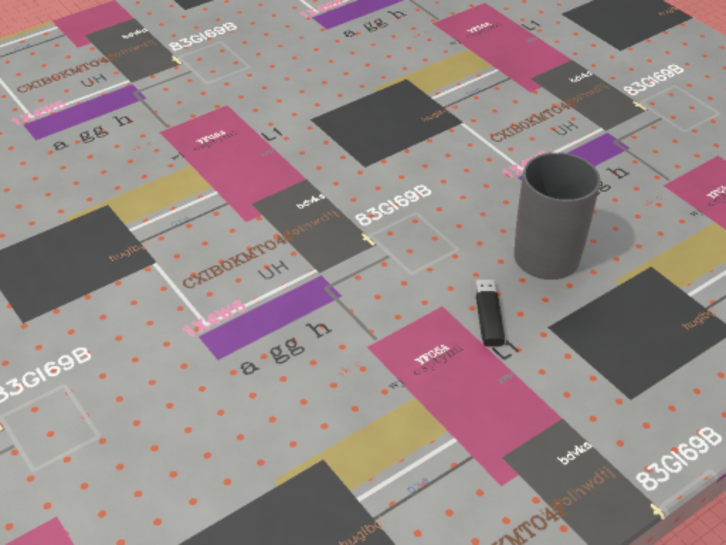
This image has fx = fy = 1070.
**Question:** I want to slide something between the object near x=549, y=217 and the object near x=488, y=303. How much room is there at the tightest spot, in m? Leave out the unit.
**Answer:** 0.025

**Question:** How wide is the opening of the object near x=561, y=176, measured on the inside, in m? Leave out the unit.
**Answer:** 0.045

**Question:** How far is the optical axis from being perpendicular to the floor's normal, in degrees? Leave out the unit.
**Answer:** 45

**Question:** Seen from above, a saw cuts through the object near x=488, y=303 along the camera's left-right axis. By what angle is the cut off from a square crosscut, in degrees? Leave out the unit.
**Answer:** 2

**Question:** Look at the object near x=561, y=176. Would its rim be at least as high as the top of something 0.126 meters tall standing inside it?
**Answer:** no

